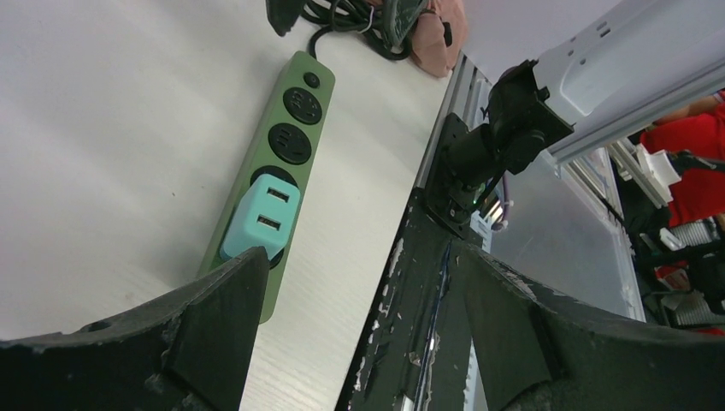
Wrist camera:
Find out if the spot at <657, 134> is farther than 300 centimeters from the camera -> No
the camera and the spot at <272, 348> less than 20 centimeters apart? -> No
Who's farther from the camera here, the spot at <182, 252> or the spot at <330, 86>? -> The spot at <330, 86>
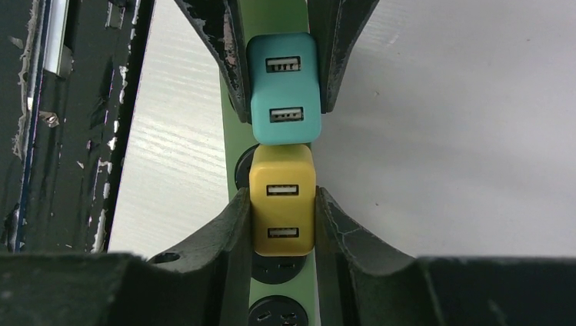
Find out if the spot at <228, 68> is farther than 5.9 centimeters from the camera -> Yes
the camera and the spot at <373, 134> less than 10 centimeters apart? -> No
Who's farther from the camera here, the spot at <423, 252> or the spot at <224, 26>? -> The spot at <423, 252>
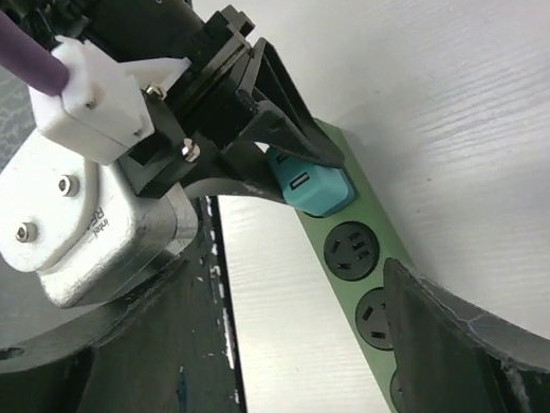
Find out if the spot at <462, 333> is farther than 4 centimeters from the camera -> Yes
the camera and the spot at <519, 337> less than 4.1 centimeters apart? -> No
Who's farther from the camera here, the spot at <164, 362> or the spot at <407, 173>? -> The spot at <407, 173>
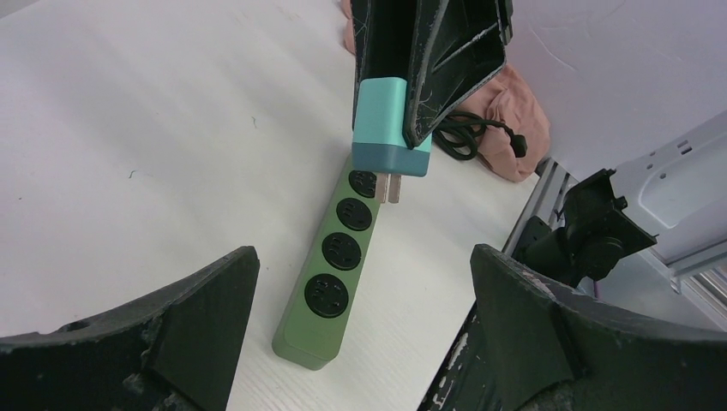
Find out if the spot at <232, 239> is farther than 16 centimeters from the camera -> Yes
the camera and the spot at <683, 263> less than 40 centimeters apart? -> No
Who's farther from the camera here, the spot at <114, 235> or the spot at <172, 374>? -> The spot at <114, 235>
